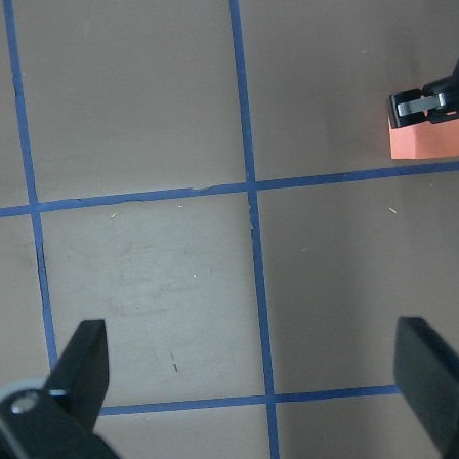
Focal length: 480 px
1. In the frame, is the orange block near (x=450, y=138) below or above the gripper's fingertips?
above
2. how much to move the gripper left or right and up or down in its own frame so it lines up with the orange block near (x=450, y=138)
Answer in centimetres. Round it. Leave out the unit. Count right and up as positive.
20, 5
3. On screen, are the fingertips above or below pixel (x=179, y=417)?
above
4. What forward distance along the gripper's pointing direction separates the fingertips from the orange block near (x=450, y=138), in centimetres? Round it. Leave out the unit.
30
